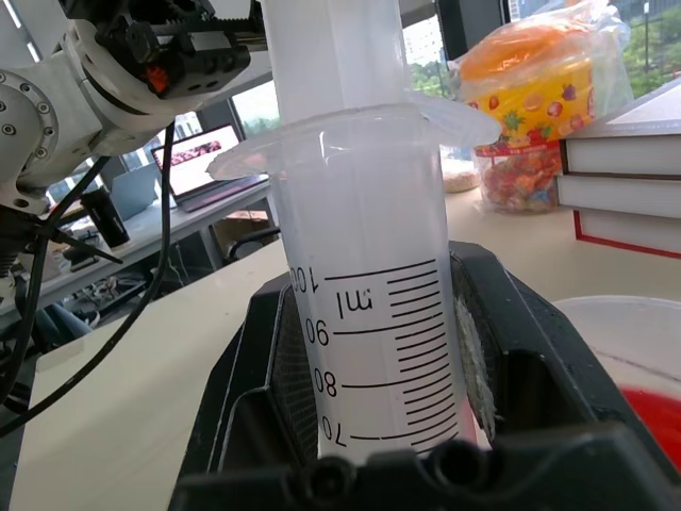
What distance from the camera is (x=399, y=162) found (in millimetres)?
74

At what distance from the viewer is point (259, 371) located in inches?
2.56

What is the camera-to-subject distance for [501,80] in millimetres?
424

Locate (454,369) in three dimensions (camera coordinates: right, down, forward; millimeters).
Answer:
(23, 22, 81)

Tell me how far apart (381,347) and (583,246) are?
0.39 m

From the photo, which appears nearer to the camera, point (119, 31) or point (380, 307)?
point (380, 307)

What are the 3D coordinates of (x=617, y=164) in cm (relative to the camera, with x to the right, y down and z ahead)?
(23.1, -7.5, 34.1)

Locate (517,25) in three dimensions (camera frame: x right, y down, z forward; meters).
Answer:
(0.186, -0.236, 0.426)

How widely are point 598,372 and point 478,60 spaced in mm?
449

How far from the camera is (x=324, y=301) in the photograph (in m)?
0.08

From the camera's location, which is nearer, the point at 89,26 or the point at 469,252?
the point at 469,252

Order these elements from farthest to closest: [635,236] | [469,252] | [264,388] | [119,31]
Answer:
[635,236] > [119,31] > [469,252] > [264,388]

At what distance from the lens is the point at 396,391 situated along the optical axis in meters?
0.08

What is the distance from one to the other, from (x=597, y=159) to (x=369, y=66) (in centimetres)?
35.4

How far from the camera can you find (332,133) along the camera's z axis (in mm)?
72

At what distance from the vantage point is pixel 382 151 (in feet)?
0.24

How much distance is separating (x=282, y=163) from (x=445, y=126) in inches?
1.20

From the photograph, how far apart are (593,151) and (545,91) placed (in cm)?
9.8

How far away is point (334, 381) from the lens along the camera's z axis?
8.0 centimetres

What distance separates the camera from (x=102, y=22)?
170 mm

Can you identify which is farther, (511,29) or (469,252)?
(511,29)

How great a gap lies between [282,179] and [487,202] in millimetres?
477

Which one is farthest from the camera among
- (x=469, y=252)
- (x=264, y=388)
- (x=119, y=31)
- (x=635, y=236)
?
(x=635, y=236)
